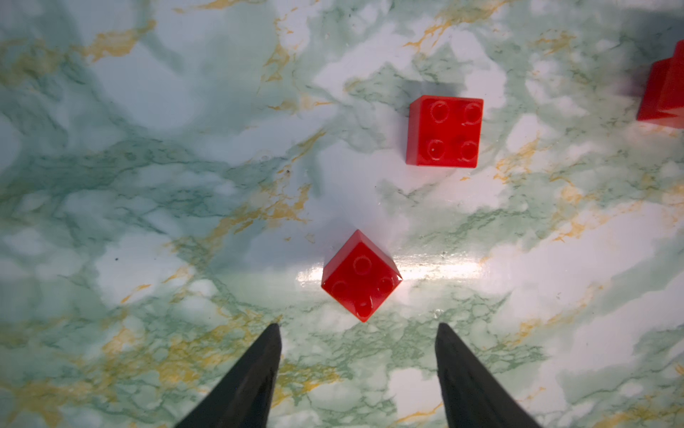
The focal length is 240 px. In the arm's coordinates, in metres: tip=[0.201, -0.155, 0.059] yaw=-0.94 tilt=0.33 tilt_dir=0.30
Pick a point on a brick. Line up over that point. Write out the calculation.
Brick: at (361, 276)
Going straight down, the gripper lands at: (347, 297)
Error right in the image ≈ 0.007 m
Error up in the image ≈ 0.010 m
Image right, in the arm's axes = (cos(yaw), sin(yaw)) = (cos(-0.94), sin(-0.94)) = (0.590, -0.808)
Image up, in the arm's axes = (-sin(yaw), cos(yaw)) = (0.808, 0.590)
Move = error right × image right + error up × image up = 0.007 × (0.590, -0.808) + 0.010 × (0.808, 0.590) = (0.012, 0.000) m
Goal = tip + move = (0.201, -0.155) + (0.012, 0.000) = (0.213, -0.155) m
Distance to move = √(0.012² + 0.000²) = 0.012 m
Already lined up (within 0.02 m)? 0.012 < 0.02, so yes
